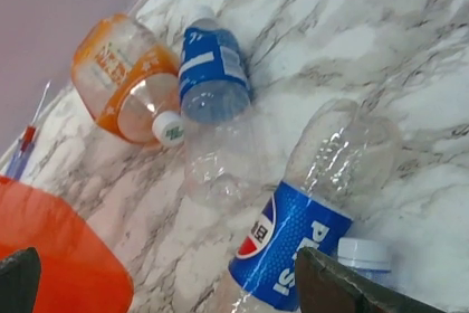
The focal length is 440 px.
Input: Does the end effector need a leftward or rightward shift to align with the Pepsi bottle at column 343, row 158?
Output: Right
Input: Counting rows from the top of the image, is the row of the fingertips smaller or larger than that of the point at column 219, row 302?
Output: Smaller
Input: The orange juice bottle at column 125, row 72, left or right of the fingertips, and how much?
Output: Left: 0.050 m
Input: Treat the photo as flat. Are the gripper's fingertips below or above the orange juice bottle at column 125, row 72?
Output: Below
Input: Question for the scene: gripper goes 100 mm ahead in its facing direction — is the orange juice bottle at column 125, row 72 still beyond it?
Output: Yep
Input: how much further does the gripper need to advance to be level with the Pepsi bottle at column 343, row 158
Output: About 0.157 m
